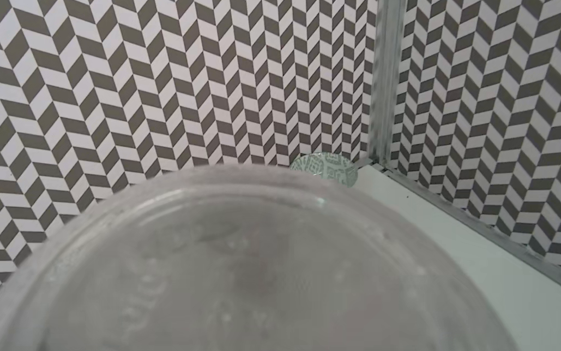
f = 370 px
### Please give distance of the surface at 557,254 from the surface at 549,49. A rough figure will do.
25 centimeters

### Measure the surface at 129,114 to the surface at 408,111, straight line. A rough figure will do.
46 centimeters

### Measured from the camera, is the surface at 229,131 farther than the surface at 408,111?
no

